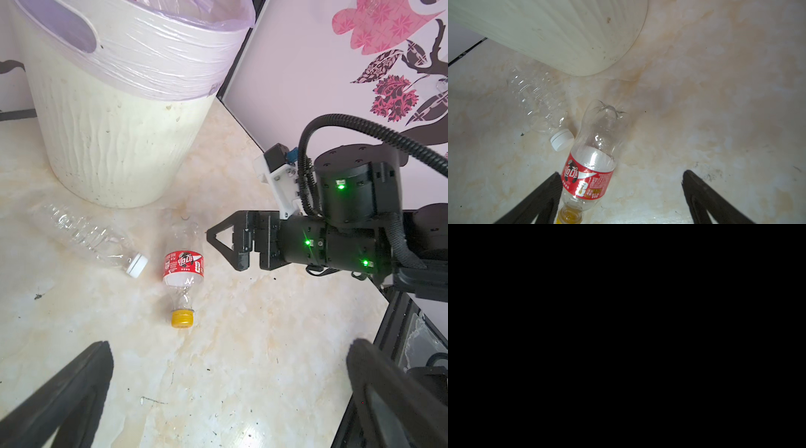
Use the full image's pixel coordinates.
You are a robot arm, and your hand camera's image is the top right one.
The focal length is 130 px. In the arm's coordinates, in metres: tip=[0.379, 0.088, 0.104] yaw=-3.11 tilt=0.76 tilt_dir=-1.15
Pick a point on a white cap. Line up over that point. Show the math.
White cap: at (562, 140)
Spot straight below the gripper: (641, 158)
Offset right in the picture ~ -0.113 m
Offset up in the picture ~ 0.024 m
Picture right, in the arm's axes = (cos(yaw), sin(yaw)) = (cos(-3.11), sin(-3.11)) = (-1.000, -0.032)
Picture up, in the arm's axes = (-sin(yaw), cos(yaw)) = (0.032, -1.000)
Move = offset right * picture right + offset up * picture up = -0.113 * (-1.000, -0.032) + 0.024 * (0.032, -1.000) = (0.114, -0.020) m
Target = tip + move = (0.379, 0.088) + (0.114, -0.020) = (0.493, 0.068) m
Distance to move = sqrt(0.114**2 + (-0.020)**2) = 0.116 m
Lined up before moving (within 0.02 m)? 0.116 >= 0.02, so no
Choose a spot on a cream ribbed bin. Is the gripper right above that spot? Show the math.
Cream ribbed bin: at (564, 29)
Spot straight below the gripper: (641, 158)
Offset right in the picture ~ -0.048 m
Offset up in the picture ~ 0.121 m
Picture right, in the arm's axes = (cos(yaw), sin(yaw)) = (cos(-3.11), sin(-3.11)) = (-1.000, -0.032)
Picture up, in the arm's axes = (-sin(yaw), cos(yaw)) = (0.032, -1.000)
Move = offset right * picture right + offset up * picture up = -0.048 * (-1.000, -0.032) + 0.121 * (0.032, -1.000) = (0.052, -0.119) m
Target = tip + move = (0.379, 0.088) + (0.052, -0.119) = (0.431, -0.031) m
Distance to move = sqrt(0.052**2 + (-0.119)**2) = 0.130 m
Lined up (within 0.02 m)? 0.130 >= 0.02, so no
